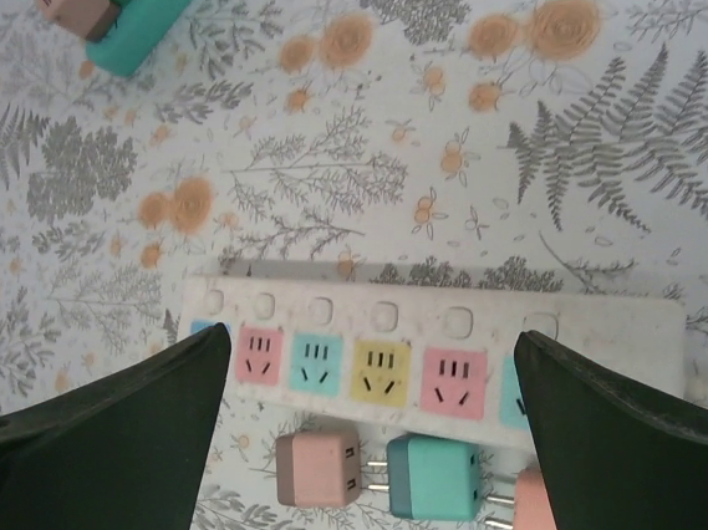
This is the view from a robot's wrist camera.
**Question:** Between the brownish-pink plug @ (319, 470) and the teal plug @ (434, 475), which has the smaller pixel column number, counting from the image's left edge: the teal plug @ (434, 475) or the brownish-pink plug @ (319, 470)? Format: JSON
**Answer:** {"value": "the brownish-pink plug"}

**Question:** If the brownish-pink plug @ (319, 470) and the white power strip @ (437, 324) swapped places, would the brownish-pink plug @ (319, 470) end up farther right in the picture? Format: JSON
**Answer:** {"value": "yes"}

**Question:** Counting pixel columns from the left edge, does the salmon plug @ (536, 516) come after the middle column? Format: JSON
**Answer:** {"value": "yes"}

